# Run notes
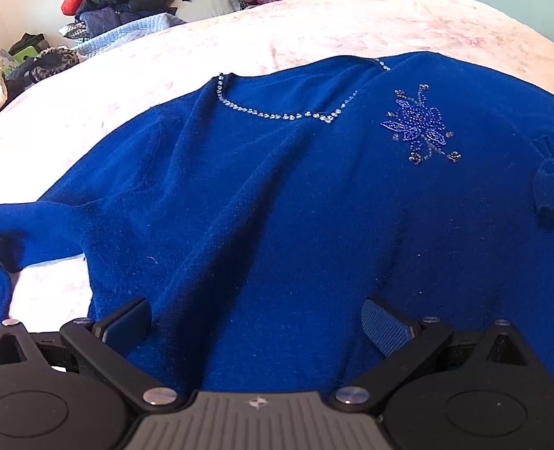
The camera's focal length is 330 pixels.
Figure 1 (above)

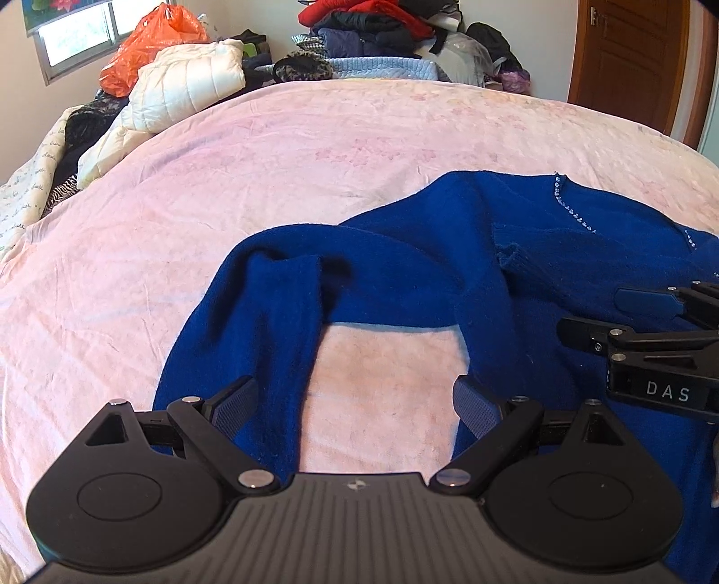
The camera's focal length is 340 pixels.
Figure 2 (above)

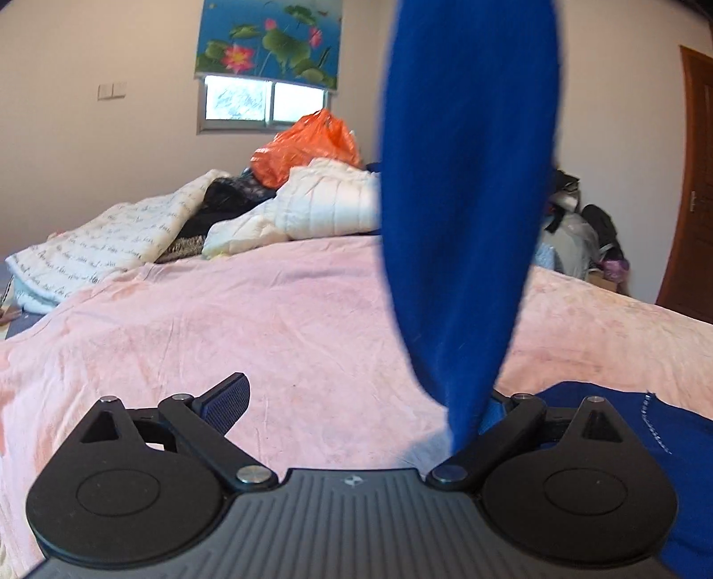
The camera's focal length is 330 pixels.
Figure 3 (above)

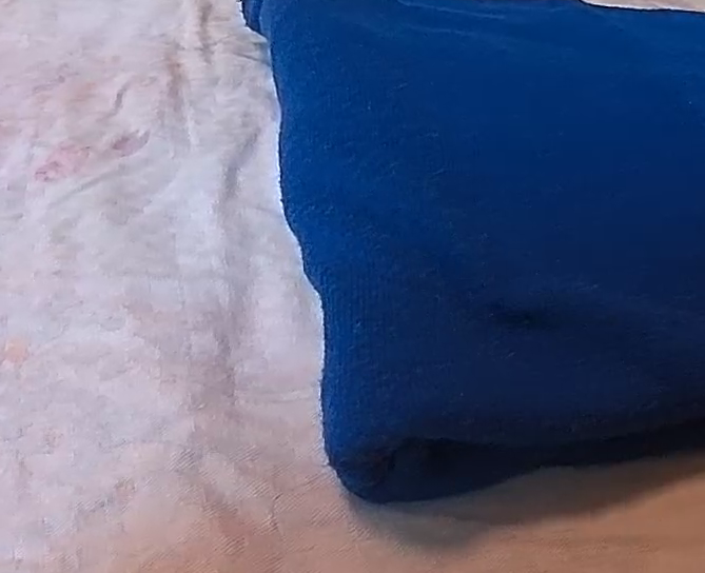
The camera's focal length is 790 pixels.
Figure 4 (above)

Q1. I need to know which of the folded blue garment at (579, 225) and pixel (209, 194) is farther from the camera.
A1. pixel (209, 194)

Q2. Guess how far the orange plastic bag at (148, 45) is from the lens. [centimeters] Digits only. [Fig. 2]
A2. 62.7

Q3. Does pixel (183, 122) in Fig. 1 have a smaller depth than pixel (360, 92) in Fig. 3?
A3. yes

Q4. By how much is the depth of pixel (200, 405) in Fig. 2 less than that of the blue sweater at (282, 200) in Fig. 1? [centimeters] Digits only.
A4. 11.6

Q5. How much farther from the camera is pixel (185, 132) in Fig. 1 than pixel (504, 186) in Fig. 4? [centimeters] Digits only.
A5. 4.9

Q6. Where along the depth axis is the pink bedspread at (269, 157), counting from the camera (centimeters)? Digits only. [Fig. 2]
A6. 38.0

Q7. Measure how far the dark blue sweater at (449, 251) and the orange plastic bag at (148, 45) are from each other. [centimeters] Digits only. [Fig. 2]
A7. 104.8

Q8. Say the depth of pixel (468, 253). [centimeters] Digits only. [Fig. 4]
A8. 19.2

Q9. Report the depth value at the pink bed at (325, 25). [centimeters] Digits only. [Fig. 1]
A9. 46.4

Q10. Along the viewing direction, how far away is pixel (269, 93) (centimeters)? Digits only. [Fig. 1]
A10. 32.0

